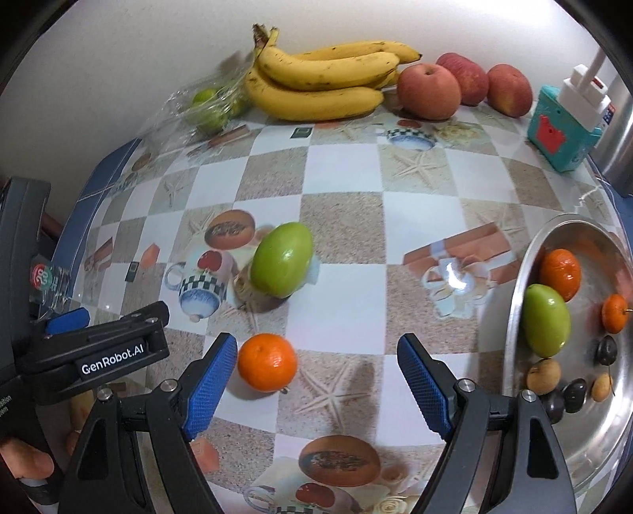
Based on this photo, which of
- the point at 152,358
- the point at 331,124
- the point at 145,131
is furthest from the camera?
the point at 145,131

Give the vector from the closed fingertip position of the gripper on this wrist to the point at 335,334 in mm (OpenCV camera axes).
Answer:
(12, 4, 26)

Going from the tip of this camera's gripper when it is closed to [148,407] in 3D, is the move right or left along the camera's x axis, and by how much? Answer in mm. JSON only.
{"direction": "left", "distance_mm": 56}

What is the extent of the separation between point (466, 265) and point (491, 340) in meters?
0.057

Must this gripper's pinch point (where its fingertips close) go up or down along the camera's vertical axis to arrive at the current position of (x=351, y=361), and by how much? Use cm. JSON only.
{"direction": "down", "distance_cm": 2.1}

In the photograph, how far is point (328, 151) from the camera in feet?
0.695

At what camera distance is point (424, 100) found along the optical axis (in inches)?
7.20

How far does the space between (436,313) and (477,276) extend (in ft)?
0.140

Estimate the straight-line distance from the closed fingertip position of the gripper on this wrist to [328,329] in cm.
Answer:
2.9

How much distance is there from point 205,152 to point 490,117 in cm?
37.5

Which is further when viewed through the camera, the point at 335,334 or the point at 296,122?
the point at 296,122

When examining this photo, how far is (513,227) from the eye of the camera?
15.1 centimetres

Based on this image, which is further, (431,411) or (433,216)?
(433,216)

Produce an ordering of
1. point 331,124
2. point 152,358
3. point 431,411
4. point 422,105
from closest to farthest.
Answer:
point 431,411, point 152,358, point 422,105, point 331,124

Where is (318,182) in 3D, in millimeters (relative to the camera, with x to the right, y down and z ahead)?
(3, -77, 200)

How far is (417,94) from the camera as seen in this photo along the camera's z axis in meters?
0.182

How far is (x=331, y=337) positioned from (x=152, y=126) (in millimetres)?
387

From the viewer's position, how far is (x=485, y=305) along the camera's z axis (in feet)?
0.454

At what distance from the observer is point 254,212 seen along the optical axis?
0.204 meters

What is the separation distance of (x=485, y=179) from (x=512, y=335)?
14.7 centimetres

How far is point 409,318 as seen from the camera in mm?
149

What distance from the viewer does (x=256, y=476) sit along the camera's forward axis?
0.124m

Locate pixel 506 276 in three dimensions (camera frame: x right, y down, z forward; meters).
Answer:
(0.143, 0.004, 0.141)

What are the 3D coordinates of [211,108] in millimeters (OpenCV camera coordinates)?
(-132, -208, 237)

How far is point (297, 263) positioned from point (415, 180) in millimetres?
124

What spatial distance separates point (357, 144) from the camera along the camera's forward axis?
0.209 metres

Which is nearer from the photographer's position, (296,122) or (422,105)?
(422,105)
